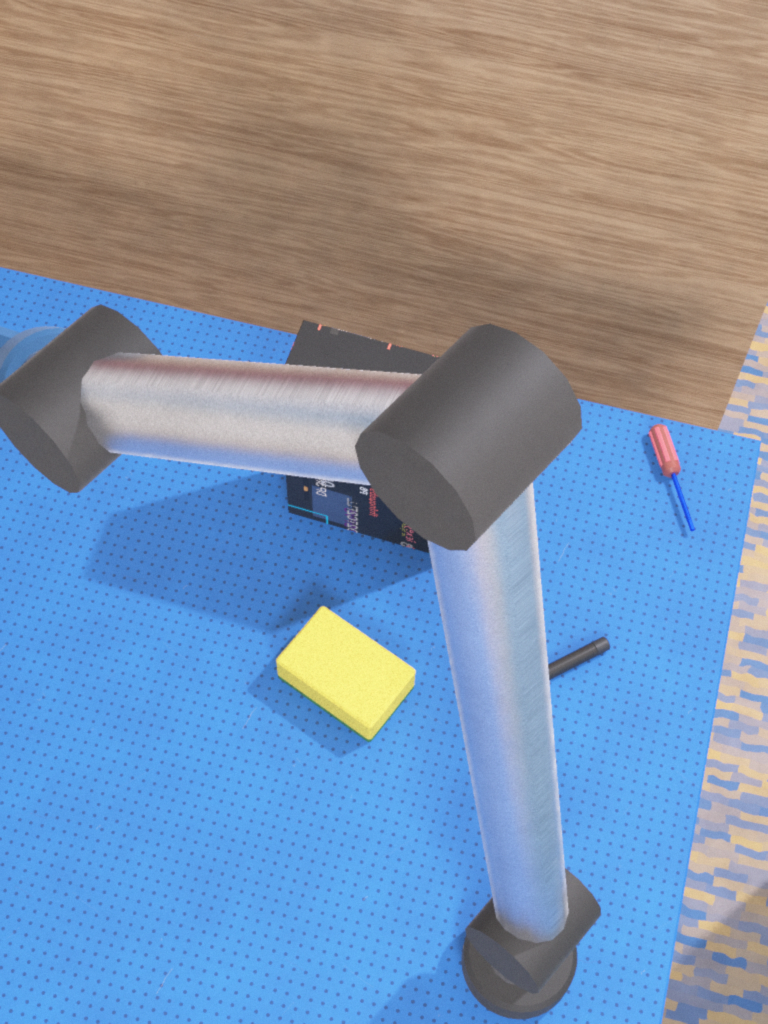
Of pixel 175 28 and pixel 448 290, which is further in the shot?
pixel 448 290

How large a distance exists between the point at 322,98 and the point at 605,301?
0.42 meters

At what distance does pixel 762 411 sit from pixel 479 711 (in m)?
1.87

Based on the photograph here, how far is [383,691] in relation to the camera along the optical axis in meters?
1.29

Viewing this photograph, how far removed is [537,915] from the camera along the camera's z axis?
3.413 ft

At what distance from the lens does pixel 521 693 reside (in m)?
0.80

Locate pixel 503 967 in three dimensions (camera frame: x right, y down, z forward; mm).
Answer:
(84, 322, 1111)

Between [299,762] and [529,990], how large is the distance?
291 mm

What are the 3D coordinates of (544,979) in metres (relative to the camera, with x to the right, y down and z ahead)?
(0.111, 0.323, 1.087)

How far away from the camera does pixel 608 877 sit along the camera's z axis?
1260mm

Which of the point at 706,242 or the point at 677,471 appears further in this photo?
the point at 706,242

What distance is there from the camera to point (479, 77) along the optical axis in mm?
1621

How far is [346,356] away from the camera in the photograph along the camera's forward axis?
1.23 meters

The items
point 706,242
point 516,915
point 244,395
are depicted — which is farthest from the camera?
point 706,242

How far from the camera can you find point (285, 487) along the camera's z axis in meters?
1.43

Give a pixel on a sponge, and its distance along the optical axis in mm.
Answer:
(345,673), 1301 mm

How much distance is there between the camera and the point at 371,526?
1386 millimetres

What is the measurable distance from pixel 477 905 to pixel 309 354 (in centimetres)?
45.5
